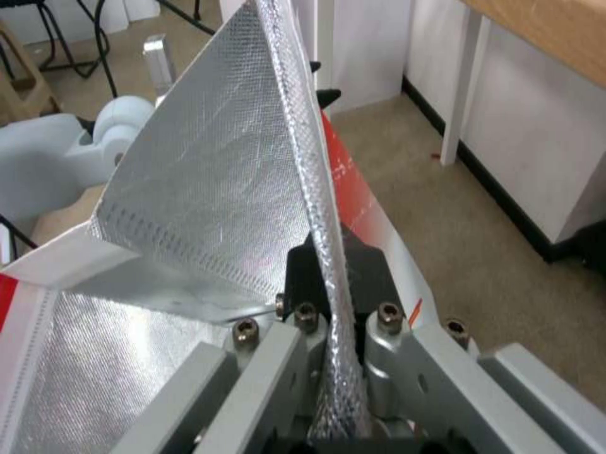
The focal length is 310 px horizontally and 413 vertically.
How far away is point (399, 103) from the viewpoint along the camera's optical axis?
1507mm

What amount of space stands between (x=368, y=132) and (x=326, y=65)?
0.55 metres

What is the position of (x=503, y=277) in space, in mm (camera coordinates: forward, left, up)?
(930, -606, -120)

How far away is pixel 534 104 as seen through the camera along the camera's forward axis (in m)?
0.89

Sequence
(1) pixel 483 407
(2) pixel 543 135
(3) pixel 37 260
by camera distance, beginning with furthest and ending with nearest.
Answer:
(2) pixel 543 135 > (3) pixel 37 260 > (1) pixel 483 407

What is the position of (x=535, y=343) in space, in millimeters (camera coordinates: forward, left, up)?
(809, -615, -240)

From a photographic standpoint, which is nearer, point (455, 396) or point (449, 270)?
point (455, 396)

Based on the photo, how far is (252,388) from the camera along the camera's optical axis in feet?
0.22

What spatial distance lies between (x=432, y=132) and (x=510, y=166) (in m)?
0.40

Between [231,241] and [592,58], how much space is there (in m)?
0.19

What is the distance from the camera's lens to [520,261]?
3.130 ft

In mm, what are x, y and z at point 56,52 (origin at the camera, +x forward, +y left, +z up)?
(2107, 1749, 910)

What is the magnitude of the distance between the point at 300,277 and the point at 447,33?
134.8cm

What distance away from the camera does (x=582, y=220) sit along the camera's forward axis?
880mm

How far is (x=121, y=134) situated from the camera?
372 millimetres

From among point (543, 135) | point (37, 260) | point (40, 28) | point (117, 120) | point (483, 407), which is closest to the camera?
point (483, 407)

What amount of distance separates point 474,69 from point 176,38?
6.343 feet

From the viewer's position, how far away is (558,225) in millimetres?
886

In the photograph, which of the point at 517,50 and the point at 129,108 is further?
the point at 517,50

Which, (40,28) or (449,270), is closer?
(449,270)

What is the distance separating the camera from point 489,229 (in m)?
1.04

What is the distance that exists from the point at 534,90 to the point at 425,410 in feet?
3.50

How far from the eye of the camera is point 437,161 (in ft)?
4.09
